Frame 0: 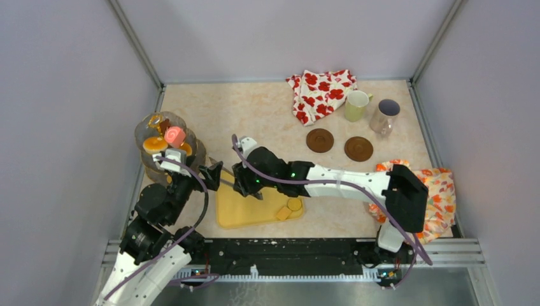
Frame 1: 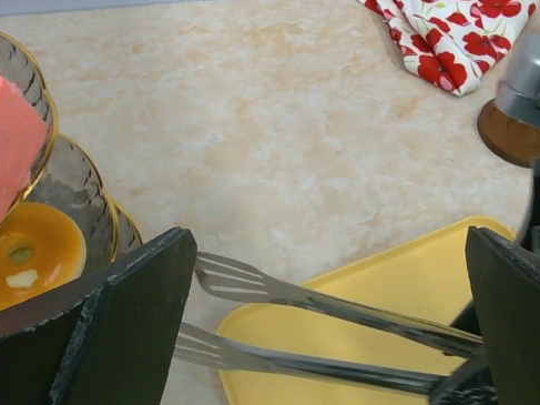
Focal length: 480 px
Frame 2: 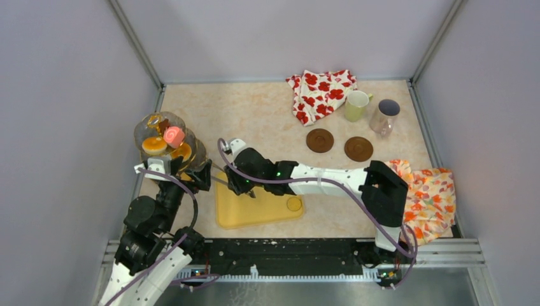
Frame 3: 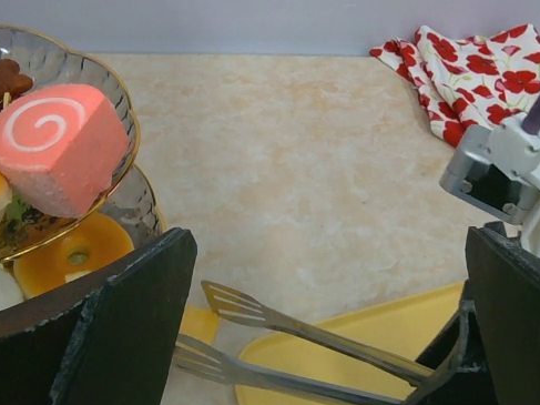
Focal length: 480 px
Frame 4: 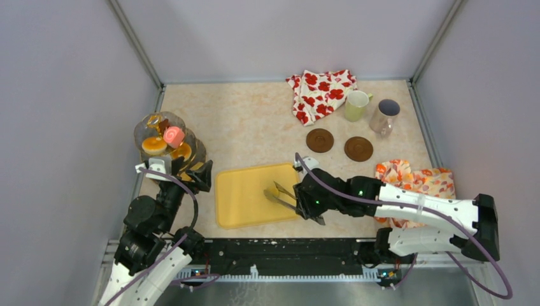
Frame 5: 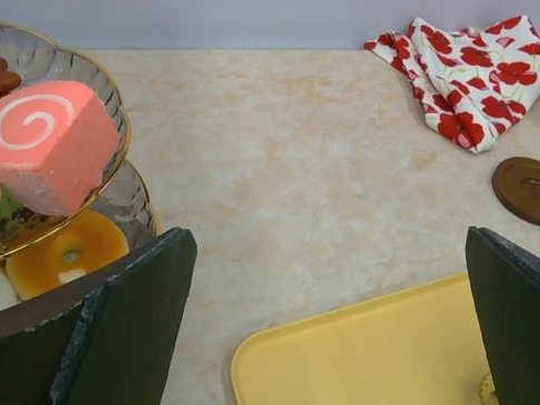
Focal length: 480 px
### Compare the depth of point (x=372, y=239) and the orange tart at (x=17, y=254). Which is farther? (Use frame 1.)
point (x=372, y=239)

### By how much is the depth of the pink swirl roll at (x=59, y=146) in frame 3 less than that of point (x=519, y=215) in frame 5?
32.7 centimetres

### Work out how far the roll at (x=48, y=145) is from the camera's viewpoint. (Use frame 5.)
~22.0 centimetres

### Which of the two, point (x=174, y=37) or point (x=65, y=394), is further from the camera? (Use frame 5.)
point (x=174, y=37)

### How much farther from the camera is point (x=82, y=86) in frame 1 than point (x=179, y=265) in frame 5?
43.4 centimetres

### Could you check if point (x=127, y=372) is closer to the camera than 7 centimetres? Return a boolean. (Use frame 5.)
false

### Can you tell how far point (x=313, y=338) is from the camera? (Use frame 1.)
~40.9 centimetres

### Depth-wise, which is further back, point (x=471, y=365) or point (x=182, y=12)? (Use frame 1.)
point (x=182, y=12)

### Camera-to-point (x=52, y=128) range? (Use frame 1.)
~22.6 centimetres

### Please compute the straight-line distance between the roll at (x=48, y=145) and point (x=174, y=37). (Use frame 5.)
~56.1 centimetres

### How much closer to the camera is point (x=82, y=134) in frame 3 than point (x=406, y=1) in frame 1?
41.6 centimetres

